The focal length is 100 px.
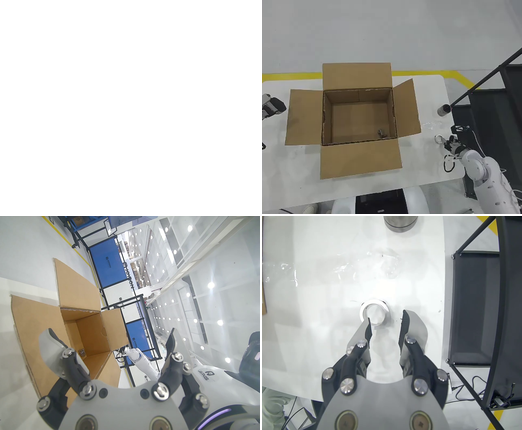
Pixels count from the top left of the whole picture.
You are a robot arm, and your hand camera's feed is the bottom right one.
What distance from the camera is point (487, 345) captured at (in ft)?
2.10

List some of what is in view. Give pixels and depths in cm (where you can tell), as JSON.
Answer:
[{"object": "grey metal cylinder", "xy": [400, 221], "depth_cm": 12.2}, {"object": "silver metal ring", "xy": [374, 313]}]

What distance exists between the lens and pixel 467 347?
666 millimetres

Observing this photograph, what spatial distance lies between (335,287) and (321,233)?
99mm

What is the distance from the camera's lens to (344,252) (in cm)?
15.5

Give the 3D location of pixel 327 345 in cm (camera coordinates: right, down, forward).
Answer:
(-11.7, 5.0, 18.7)

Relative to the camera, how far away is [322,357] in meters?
0.19

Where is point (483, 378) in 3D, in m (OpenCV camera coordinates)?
(0.788, 0.478, 0.704)

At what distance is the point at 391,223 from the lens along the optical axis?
13.1 cm

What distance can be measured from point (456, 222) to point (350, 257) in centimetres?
94.5

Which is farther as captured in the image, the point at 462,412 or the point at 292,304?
the point at 462,412

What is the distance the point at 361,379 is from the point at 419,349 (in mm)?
50

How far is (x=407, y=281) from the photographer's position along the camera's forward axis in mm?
148

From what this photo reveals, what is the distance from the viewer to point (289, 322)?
191 mm

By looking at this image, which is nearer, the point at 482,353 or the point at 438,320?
the point at 438,320

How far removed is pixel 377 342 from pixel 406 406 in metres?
0.12

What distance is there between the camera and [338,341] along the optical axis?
182mm

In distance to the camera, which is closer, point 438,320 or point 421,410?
point 421,410
